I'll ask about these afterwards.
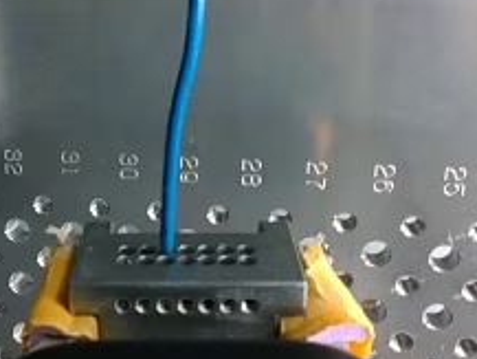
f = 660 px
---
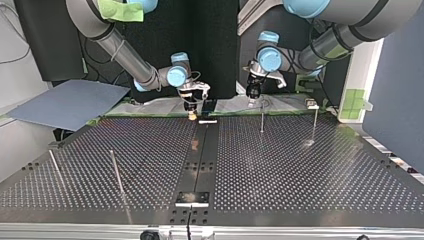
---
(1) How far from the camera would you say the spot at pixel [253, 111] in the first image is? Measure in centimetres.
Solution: 20.4 cm
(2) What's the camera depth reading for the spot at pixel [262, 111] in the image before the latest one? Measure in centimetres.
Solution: 20.4 cm
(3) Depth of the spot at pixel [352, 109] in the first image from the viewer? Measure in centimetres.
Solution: 20.1 cm
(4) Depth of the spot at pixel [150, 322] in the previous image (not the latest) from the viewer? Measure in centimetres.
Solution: 12.0 cm
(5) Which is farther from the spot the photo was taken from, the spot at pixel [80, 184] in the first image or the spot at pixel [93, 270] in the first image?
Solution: The spot at pixel [80, 184] in the first image
